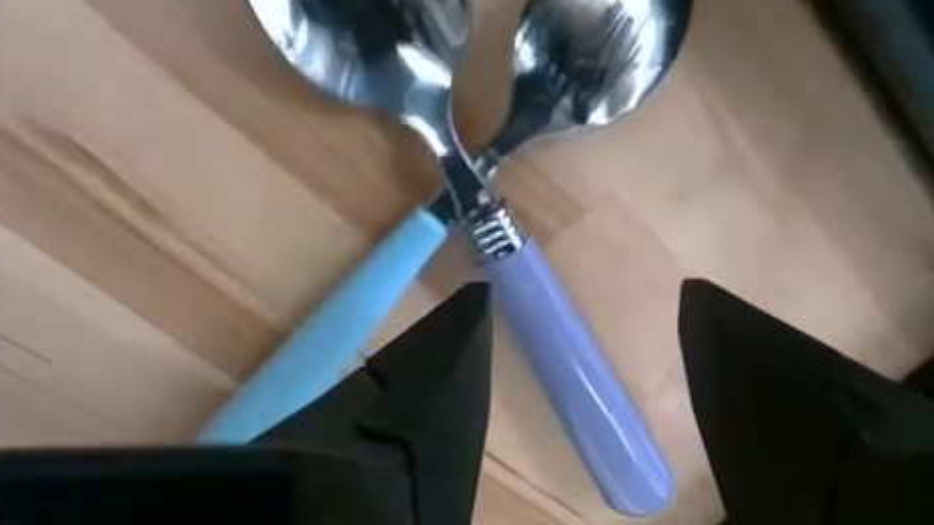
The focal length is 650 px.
my fingertips and the light blue handle at x=345, y=315, less than 3 cm apart? Answer: No.
What's the distance between the gripper's fingertips and the lavender handle at x=568, y=367, in cm? Roughly is fine. Digits only. Answer: 4
